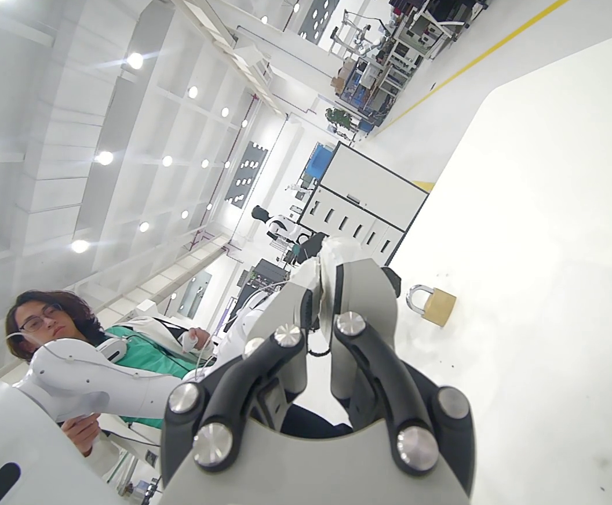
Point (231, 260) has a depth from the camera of 6.09 meters.
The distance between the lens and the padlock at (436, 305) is 0.37 meters.
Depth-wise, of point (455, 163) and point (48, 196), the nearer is point (455, 163).
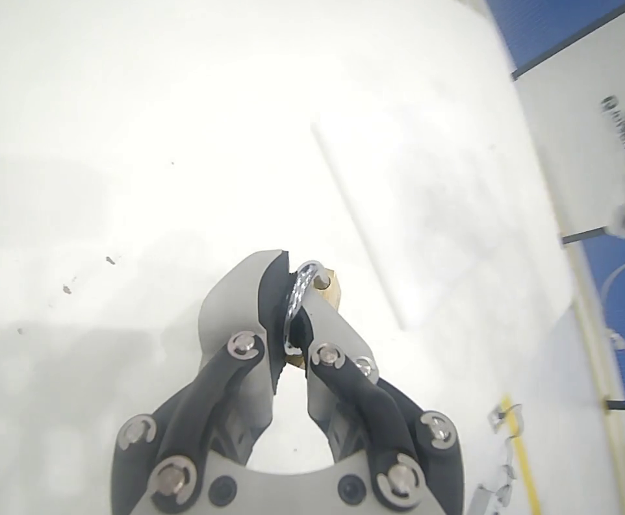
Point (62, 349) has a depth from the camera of 0.13 meters.
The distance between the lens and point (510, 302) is 0.43 meters.
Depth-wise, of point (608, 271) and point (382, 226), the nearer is point (382, 226).
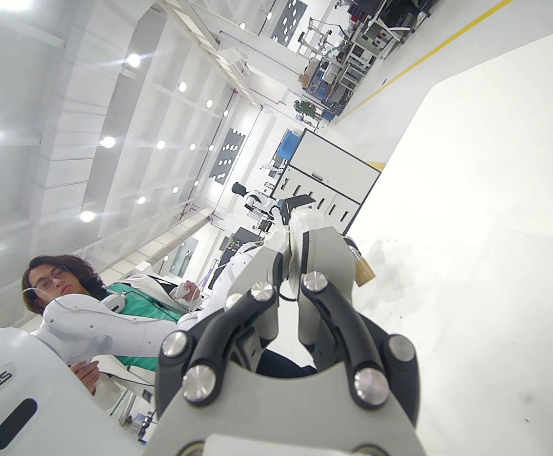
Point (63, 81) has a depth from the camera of 2.73 meters.
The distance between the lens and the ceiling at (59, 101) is 2.83 meters.
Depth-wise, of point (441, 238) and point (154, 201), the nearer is point (441, 238).
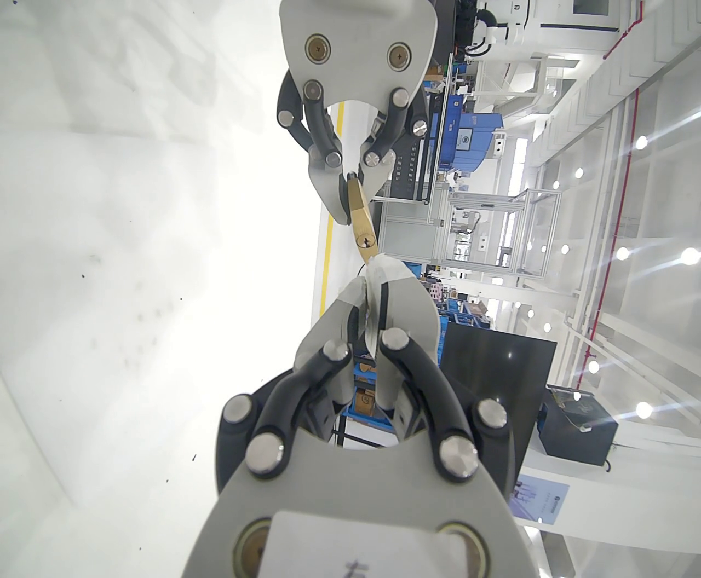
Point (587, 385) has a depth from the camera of 4.24 meters.
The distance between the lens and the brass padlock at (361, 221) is 0.18 meters.
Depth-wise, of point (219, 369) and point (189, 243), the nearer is point (189, 243).
